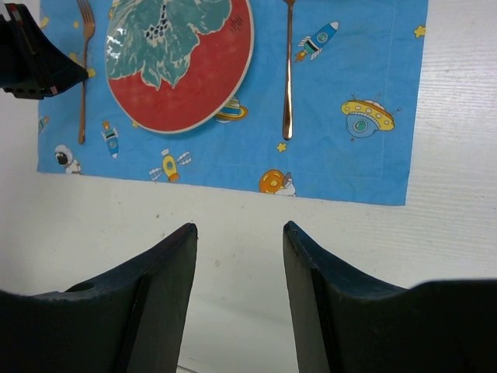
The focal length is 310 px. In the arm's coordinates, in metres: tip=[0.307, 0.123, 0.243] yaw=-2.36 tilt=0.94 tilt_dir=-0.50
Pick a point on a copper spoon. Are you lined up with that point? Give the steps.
Copper spoon: at (287, 112)
Going straight down, the gripper lands at: (315, 207)
Gap right in the picture ≈ -0.027 m
Gap up in the picture ≈ 0.109 m
Picture right, in the arm's axes = (cos(yaw), sin(yaw)) = (cos(-2.36), sin(-2.36)) = (-0.710, -0.704)
Picture up, in the arm's axes = (-sin(yaw), cos(yaw)) = (0.704, -0.710)
Move = gap right · picture right + gap up · picture up = -0.027 · (-0.710, -0.704) + 0.109 · (0.704, -0.710) = (0.096, -0.058) m
Goal = tip + move = (0.307, 0.123) + (0.096, -0.058) = (0.403, 0.065) m
Distance to move = √(0.096² + (-0.058)²) = 0.112 m
Lined up (within 0.02 m)? 0.112 ≥ 0.02, so no
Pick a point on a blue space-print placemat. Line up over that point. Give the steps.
Blue space-print placemat: at (358, 48)
Going straight down, the gripper lands at: (315, 207)
Gap right in the picture ≈ 0.051 m
Gap up in the picture ≈ 0.168 m
Picture right, in the arm's axes = (cos(yaw), sin(yaw)) = (cos(-2.36), sin(-2.36)) = (-0.710, -0.704)
Picture up, in the arm's axes = (-sin(yaw), cos(yaw)) = (0.704, -0.710)
Move = gap right · picture right + gap up · picture up = 0.051 · (-0.710, -0.704) + 0.168 · (0.704, -0.710) = (0.082, -0.155) m
Goal = tip + move = (0.307, 0.123) + (0.082, -0.155) = (0.389, -0.032) m
Distance to move = √(0.082² + (-0.155)²) = 0.175 m
Lined up to begin with (within 0.02 m)? 0.175 ≥ 0.02, so no
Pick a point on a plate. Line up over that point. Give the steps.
Plate: at (178, 54)
Going straight down, the gripper lands at: (315, 207)
Gap right in the picture ≈ -0.166 m
Gap up in the picture ≈ 0.195 m
Picture right, in the arm's axes = (cos(yaw), sin(yaw)) = (cos(-2.36), sin(-2.36)) = (-0.710, -0.704)
Picture up, in the arm's axes = (-sin(yaw), cos(yaw)) = (0.704, -0.710)
Move = gap right · picture right + gap up · picture up = -0.166 · (-0.710, -0.704) + 0.195 · (0.704, -0.710) = (0.255, -0.022) m
Goal = tip + move = (0.307, 0.123) + (0.255, -0.022) = (0.562, 0.101) m
Distance to move = √(0.255² + (-0.022)²) = 0.256 m
Lined up to begin with (within 0.02 m)? 0.256 ≥ 0.02, so no
